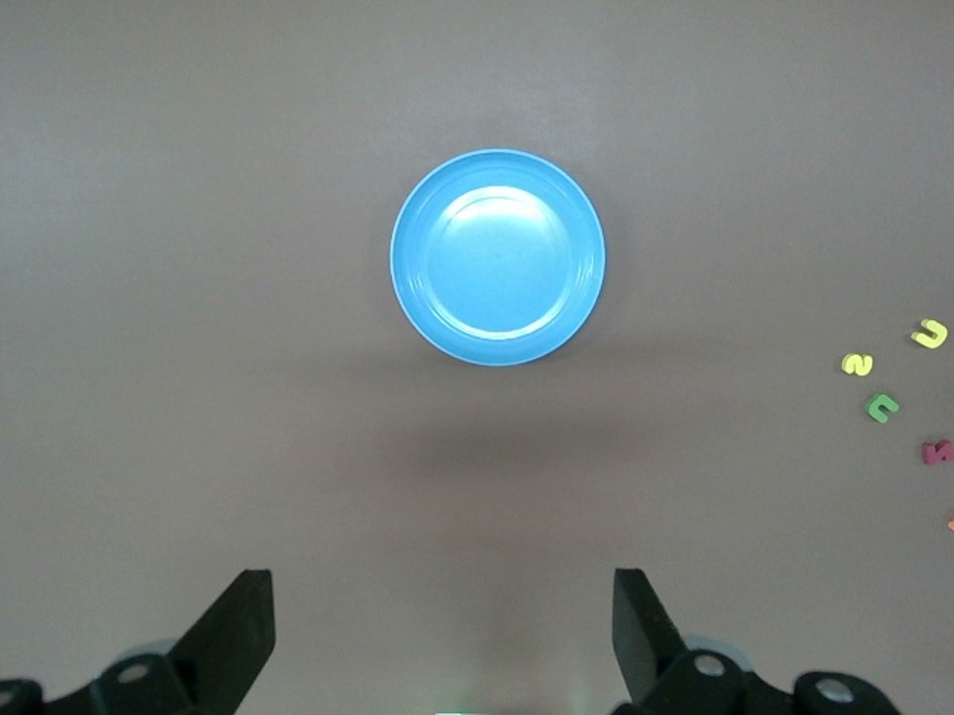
<question>How far off is the blue plate near (498, 253) from the fingertips in each gripper direction? Measure in inches.</question>
<answer>1.0 inches to the right, then 5.2 inches up, then 15.5 inches forward</answer>
